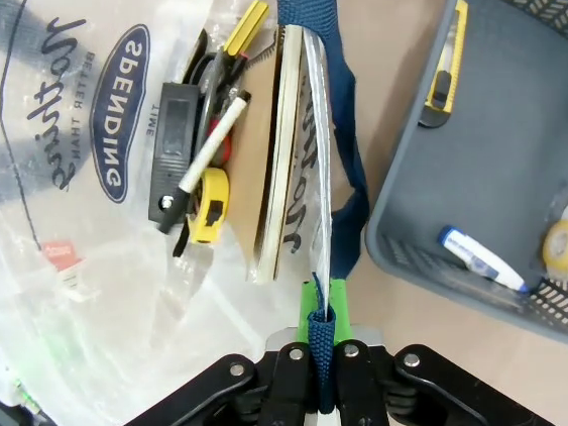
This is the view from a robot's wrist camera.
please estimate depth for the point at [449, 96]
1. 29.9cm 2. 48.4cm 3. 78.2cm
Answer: 1.
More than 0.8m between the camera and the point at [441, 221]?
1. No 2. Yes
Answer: 1.
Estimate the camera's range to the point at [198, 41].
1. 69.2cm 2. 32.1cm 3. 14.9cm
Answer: 2.
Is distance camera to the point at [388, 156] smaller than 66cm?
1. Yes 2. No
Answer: 1.
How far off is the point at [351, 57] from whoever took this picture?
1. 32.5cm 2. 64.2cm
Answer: 1.
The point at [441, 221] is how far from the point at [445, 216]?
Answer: 0.6cm
